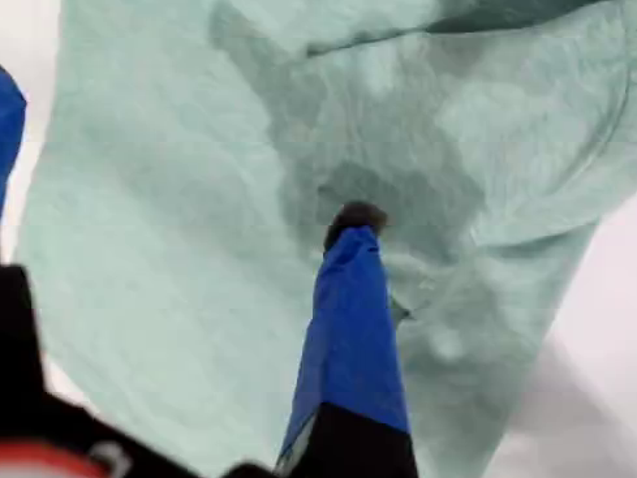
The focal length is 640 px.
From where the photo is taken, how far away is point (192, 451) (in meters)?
0.314

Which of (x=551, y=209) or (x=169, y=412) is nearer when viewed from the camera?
(x=551, y=209)

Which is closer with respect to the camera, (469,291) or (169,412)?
(469,291)

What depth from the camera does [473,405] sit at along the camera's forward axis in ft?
0.753

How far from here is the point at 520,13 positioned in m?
0.190

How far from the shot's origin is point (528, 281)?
206 mm

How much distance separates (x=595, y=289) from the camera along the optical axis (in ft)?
0.653

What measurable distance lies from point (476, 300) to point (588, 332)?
36 millimetres

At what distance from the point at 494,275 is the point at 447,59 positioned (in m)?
0.071

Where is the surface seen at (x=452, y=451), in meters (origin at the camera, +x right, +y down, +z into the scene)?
(0.051, 0.080, 0.238)

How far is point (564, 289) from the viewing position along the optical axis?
0.203m

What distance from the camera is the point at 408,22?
205 millimetres

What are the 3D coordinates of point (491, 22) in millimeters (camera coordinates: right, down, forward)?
(52, -64, 194)

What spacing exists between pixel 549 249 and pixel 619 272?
2.1 centimetres

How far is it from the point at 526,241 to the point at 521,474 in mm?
89

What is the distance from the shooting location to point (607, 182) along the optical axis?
184 mm

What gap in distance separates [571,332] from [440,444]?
0.068 metres

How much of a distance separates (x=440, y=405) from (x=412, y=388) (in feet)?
0.040

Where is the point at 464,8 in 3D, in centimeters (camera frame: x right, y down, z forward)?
(4.4, -7.0, 19.7)

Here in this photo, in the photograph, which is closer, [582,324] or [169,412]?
[582,324]

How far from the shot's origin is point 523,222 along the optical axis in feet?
0.649
